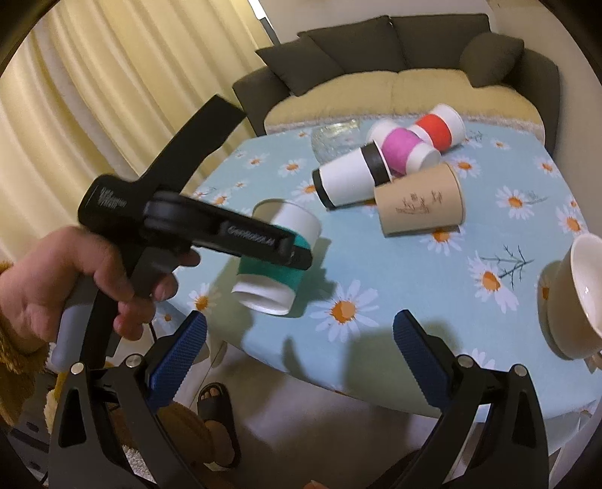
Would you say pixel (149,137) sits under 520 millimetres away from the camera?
No
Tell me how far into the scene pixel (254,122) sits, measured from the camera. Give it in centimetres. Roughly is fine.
95 centimetres
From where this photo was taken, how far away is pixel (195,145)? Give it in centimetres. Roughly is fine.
12 centimetres
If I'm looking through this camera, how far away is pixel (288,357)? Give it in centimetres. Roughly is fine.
20 centimetres
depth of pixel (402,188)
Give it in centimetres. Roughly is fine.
21 centimetres
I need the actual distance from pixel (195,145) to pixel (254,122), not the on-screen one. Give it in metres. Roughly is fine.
0.99 metres
